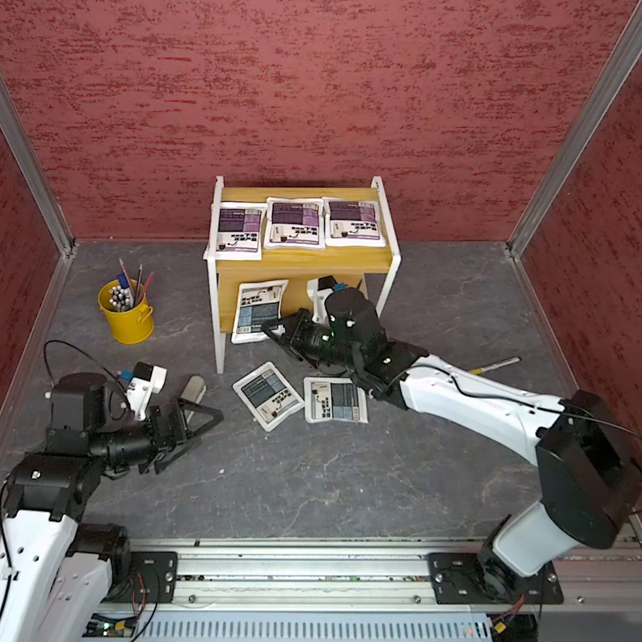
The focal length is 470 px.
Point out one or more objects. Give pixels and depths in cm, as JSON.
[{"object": "yellow pen bucket", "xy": [136, 325], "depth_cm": 99.7}, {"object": "pens in bucket", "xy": [121, 296], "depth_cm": 90.3}, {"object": "aluminium base rail", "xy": [211, 579], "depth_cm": 76.6}]
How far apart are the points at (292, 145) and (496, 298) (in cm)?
60.6
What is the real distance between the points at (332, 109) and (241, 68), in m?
0.204
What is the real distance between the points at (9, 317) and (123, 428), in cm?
54.9
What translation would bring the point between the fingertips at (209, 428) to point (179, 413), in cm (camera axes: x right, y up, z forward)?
-3.0, 4.4, -7.7
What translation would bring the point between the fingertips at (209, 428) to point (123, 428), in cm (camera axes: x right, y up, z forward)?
-10.4, 2.3, -7.5
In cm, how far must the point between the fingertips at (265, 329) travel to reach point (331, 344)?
14.9
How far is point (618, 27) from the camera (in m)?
0.859
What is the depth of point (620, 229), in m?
0.917
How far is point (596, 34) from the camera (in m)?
0.867
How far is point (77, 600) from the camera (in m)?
0.579
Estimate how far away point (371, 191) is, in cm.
85.6
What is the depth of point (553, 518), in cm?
49.0
